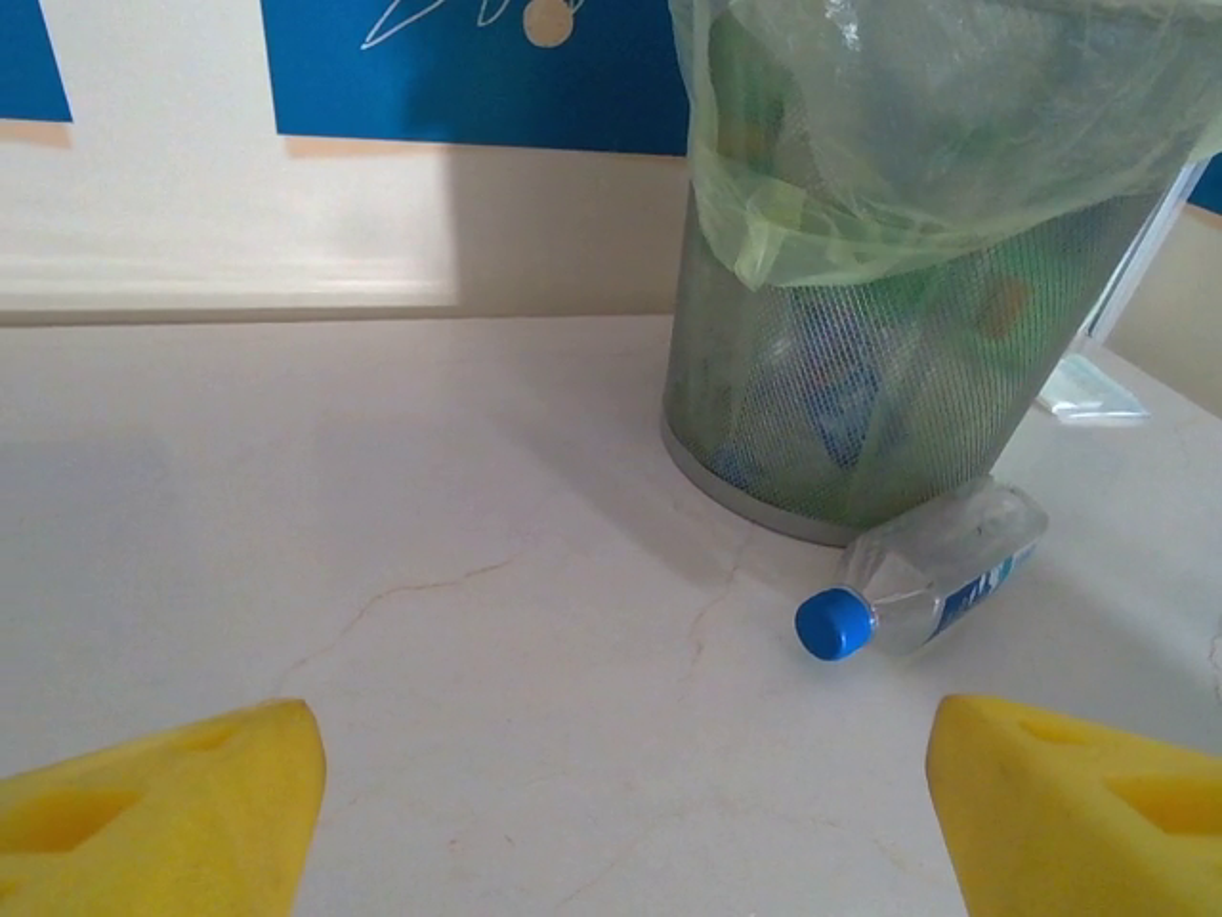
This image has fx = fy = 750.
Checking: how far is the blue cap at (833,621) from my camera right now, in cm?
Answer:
33.3 centimetres
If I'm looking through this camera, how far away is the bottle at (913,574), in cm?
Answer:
35.7 centimetres
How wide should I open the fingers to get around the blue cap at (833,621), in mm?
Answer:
34 millimetres
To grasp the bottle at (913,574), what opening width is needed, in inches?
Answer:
2.2 inches
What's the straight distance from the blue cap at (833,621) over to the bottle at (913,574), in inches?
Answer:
2.1 inches
